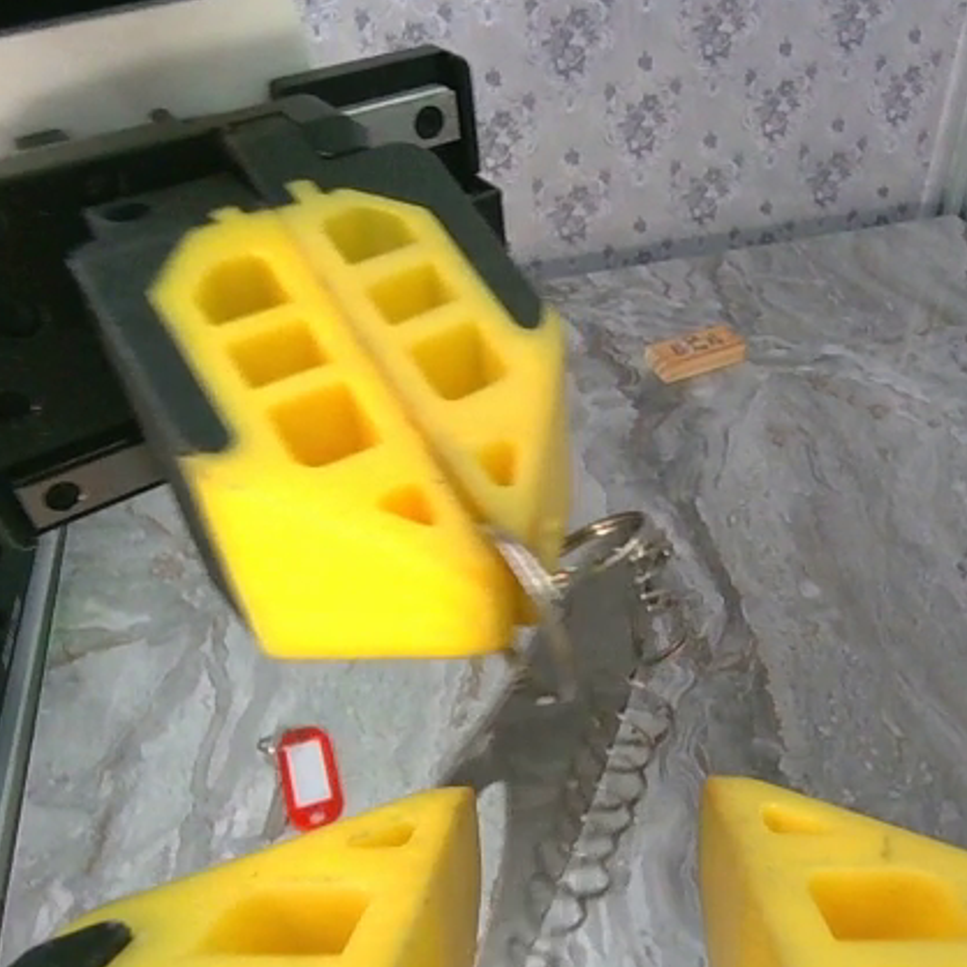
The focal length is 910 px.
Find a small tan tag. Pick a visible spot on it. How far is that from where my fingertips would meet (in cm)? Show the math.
Where the fingertips would meet: pixel (591, 826), depth ~ 9.3 cm
Small tan tag: pixel (695, 355), depth ~ 60.8 cm
Forward = object depth - fingertip depth = 60.8 - 9.3 = 51.5 cm
Right of the fingertips ~ 7.5 cm
Down from the fingertips ~ -12.2 cm
Total distance = sqrt(forward**2 + right**2 + down**2) = sqrt(51.5**2 + 7.5**2 + (-12.2)**2) = 53.5 cm
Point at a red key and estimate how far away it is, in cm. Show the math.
Pixel: (308, 773)
Edges: (281, 783), (340, 771)
Size in the image = sqrt((340 - 281)**2 + (783 - 771)**2) = 60 px
True size ~ 2.4 cm
Distance from the camera = focal length * true size / size in the image = 910 * 2.4 / 60 = 36.4 cm
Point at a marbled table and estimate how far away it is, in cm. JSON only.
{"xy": [949, 507], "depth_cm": 49.8}
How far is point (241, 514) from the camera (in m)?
0.101
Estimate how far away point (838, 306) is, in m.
0.670
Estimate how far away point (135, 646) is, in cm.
43.2
